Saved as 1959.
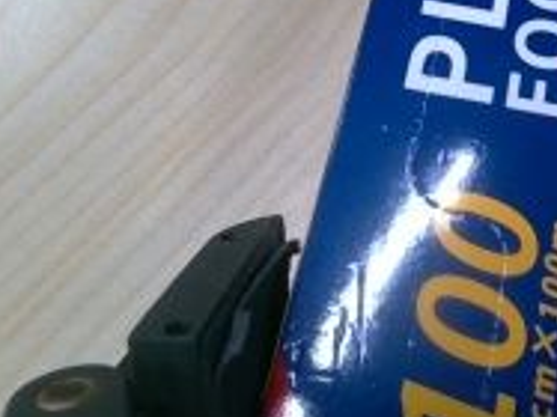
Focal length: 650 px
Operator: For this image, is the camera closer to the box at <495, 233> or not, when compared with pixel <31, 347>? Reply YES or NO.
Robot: YES.
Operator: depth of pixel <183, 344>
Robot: I'd estimate 6.7 cm.
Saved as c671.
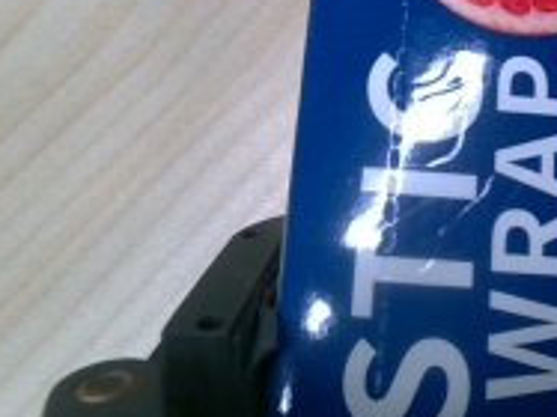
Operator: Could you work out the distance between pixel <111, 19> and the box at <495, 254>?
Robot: Roughly 9.9 cm in a straight line.
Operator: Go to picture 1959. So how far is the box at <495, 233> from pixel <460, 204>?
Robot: The distance is about 0.6 cm.
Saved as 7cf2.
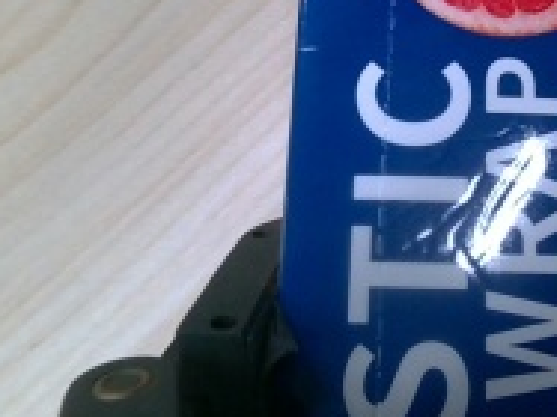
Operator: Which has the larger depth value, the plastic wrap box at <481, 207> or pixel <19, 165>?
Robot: It would be pixel <19, 165>.
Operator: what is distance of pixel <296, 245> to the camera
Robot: That's 8.7 cm.
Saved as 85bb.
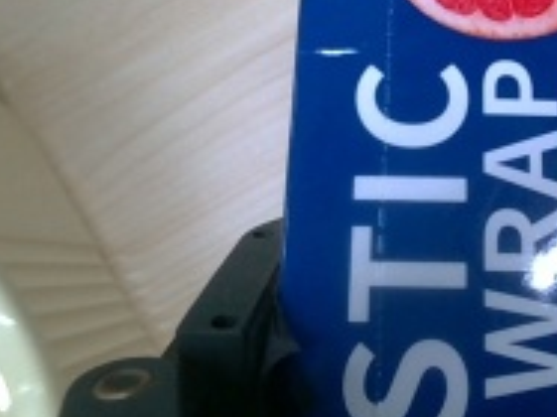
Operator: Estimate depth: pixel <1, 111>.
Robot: I'd estimate 29.7 cm.
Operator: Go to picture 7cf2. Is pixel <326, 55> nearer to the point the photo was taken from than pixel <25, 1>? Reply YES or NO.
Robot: YES.
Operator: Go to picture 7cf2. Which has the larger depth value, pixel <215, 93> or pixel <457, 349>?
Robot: Pixel <215, 93> lies farther out.
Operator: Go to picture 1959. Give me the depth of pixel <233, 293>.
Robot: About 7.8 cm.
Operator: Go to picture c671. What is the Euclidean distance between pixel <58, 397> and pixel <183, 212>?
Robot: About 6.5 cm.
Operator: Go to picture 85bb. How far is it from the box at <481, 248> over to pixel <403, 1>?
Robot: 3.9 cm
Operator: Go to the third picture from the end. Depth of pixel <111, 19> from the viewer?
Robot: 14.3 cm from the camera.
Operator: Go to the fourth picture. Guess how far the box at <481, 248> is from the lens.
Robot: 8.2 cm or so.
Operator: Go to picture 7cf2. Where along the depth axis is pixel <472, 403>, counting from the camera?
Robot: 7.7 cm or so.
